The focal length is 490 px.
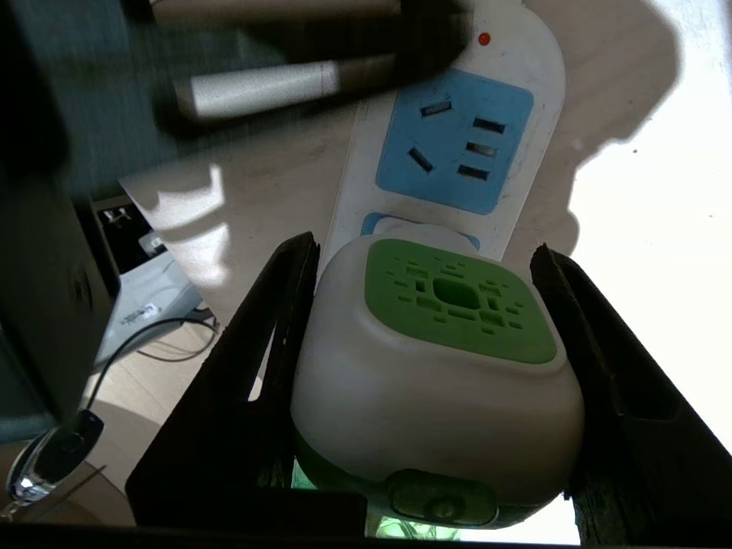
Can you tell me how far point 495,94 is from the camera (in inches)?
5.75

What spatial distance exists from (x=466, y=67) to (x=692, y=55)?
6.3 cm

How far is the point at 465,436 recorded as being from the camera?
71 millimetres

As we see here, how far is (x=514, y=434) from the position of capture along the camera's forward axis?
72 millimetres

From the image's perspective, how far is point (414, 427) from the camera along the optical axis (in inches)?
2.79

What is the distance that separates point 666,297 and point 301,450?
14.3 centimetres

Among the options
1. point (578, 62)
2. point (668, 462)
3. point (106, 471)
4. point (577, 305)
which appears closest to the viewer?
point (668, 462)

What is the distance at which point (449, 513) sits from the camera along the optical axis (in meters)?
0.072

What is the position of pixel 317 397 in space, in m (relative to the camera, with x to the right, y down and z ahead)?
(-0.007, 0.019, 0.075)

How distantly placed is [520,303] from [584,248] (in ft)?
0.274

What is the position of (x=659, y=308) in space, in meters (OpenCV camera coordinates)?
(0.102, 0.012, 0.166)

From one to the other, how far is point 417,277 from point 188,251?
115 mm

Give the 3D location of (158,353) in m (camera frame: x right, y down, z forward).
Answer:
(-0.495, 0.190, 1.189)

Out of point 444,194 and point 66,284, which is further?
point 444,194

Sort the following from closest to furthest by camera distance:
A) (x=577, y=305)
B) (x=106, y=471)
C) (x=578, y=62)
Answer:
(x=577, y=305) < (x=578, y=62) < (x=106, y=471)

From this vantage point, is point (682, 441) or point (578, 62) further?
point (578, 62)

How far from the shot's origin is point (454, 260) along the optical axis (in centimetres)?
10.0

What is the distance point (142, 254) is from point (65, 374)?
0.773 meters

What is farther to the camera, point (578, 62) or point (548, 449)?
point (578, 62)

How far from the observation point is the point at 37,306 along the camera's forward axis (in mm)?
108

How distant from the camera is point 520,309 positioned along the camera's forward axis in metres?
0.090

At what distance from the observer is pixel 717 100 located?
137mm
